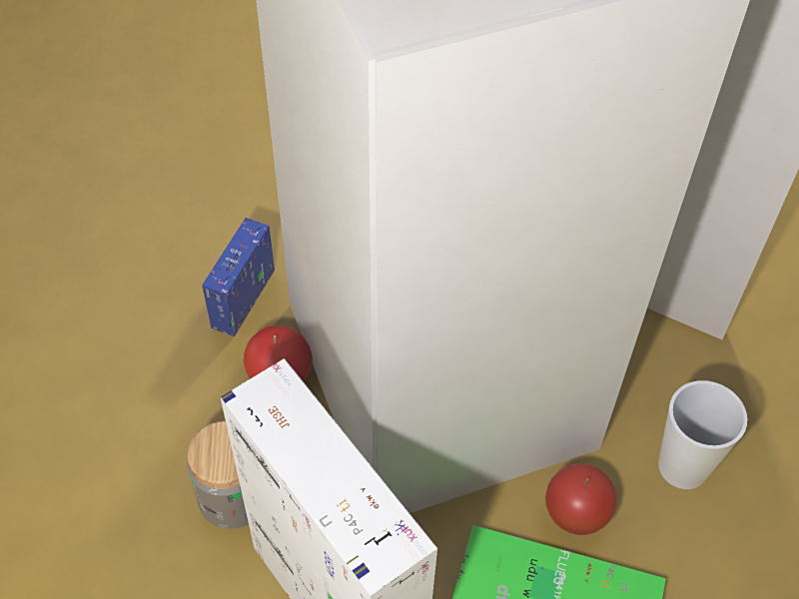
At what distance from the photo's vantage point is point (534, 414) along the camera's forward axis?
0.992 metres

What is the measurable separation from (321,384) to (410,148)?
515 millimetres

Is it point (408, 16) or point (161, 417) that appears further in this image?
point (161, 417)

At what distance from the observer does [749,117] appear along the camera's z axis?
943mm

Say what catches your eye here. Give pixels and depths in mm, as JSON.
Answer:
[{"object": "cup", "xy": [703, 424], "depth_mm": 1072}]

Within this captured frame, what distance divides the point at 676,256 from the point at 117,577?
0.588 meters

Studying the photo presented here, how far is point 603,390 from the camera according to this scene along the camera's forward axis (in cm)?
100.3

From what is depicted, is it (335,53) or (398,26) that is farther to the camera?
(335,53)

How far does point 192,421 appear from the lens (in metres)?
1.115

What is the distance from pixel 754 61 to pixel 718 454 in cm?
33.4

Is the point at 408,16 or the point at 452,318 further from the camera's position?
the point at 452,318

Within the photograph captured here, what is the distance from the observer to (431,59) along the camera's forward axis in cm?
60.4

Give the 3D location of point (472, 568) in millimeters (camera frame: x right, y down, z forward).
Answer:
(64, 233, 1020)

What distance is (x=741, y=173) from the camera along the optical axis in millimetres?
992

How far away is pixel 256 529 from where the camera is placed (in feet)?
3.223

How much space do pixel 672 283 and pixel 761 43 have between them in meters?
0.313

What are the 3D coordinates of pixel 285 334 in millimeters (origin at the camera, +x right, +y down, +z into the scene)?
(-107, 33, 1102)

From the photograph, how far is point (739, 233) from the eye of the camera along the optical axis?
3.435ft
